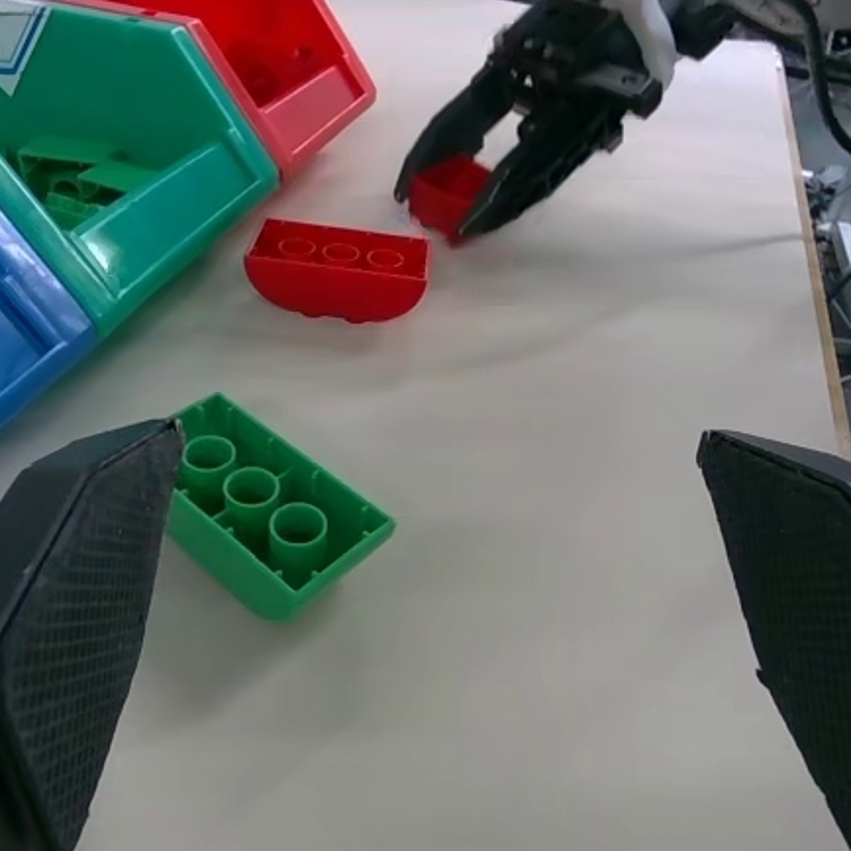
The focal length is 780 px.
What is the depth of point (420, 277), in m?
0.27
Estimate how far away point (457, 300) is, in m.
0.30
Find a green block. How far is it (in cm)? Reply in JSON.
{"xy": [277, 528], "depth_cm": 17.4}
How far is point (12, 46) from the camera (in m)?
0.30
